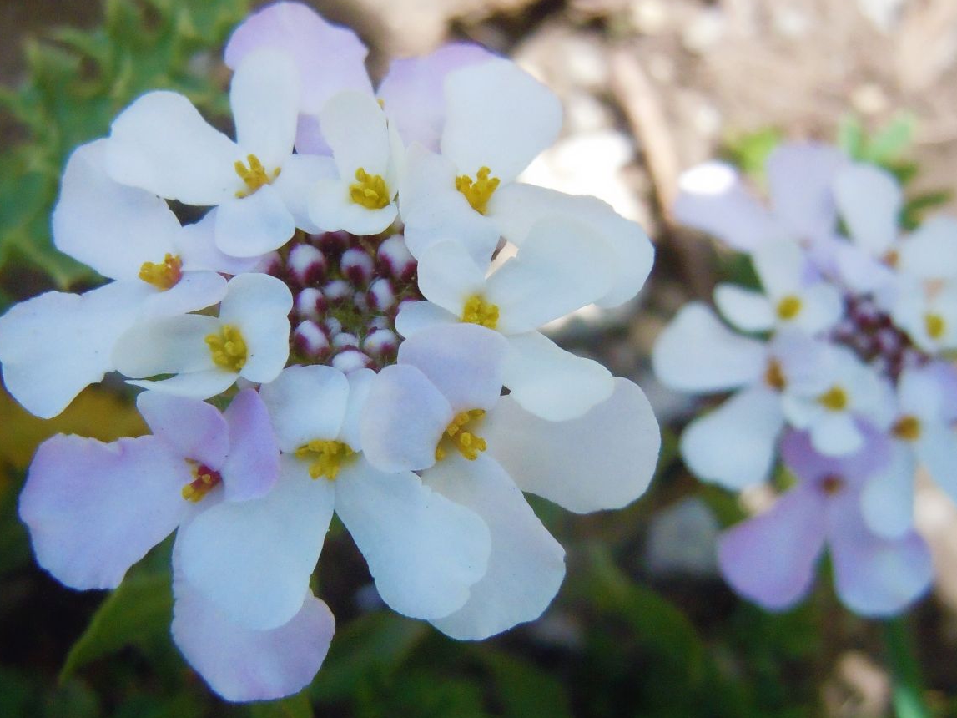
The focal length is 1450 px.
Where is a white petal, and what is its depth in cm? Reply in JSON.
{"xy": [511, 552], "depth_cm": 9.6}
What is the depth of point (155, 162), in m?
0.10
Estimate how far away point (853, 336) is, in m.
0.13
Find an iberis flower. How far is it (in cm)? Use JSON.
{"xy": [330, 348], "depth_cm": 9.8}
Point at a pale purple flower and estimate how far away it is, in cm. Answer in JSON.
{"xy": [817, 526], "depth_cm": 13.3}
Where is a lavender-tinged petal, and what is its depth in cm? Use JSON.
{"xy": [101, 504], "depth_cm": 9.6}
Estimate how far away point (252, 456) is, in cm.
9.2
